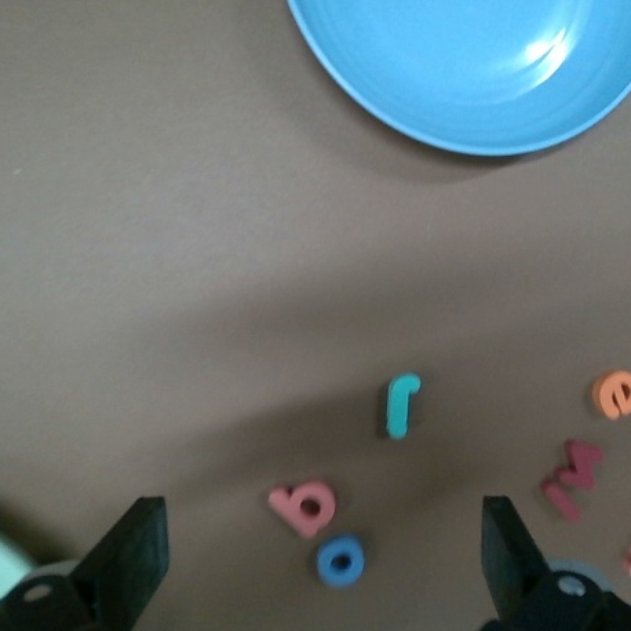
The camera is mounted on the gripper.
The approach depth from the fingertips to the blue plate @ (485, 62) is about 13.4 cm.
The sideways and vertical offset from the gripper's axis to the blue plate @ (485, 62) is 7.7 cm right and 18.0 cm up.
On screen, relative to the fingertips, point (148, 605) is lower.
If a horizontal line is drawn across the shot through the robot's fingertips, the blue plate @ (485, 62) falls above it.
